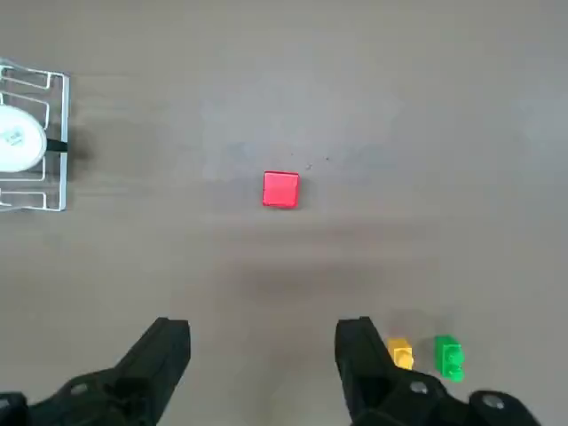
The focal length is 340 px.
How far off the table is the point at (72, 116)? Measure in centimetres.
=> 0.0
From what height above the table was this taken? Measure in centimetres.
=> 59.0
